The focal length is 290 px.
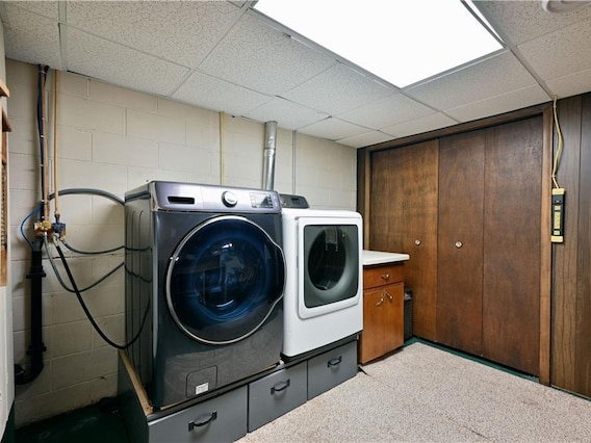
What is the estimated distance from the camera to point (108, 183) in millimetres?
1888

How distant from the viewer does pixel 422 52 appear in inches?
63.1

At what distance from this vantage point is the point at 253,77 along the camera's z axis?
1.84 metres

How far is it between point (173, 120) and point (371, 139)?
208 cm

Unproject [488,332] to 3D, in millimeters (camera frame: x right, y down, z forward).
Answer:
(1681, 967, 2620)

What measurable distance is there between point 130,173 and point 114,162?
112 mm

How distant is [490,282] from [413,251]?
28.3 inches

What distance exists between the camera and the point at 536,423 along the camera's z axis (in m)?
1.82

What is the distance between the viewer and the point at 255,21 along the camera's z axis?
1332mm

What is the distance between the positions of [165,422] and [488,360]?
8.69ft

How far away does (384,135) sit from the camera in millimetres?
3102

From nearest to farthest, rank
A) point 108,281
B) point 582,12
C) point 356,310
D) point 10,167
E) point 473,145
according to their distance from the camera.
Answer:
point 582,12 → point 10,167 → point 108,281 → point 356,310 → point 473,145

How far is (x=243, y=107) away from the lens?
91.2 inches

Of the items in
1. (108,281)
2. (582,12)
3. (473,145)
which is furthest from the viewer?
(473,145)

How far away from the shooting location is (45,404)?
5.51ft

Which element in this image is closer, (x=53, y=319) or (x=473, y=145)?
(x=53, y=319)

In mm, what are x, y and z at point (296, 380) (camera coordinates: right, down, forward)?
(1, 1033, 1898)

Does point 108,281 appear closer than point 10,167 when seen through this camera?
No

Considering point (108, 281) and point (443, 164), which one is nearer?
point (108, 281)

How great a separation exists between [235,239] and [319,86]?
3.93ft

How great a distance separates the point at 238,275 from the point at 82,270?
1.08 meters

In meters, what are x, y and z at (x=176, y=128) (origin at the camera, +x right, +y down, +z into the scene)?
(-0.91, -0.71, 2.18)

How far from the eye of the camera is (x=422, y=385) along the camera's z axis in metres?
2.21
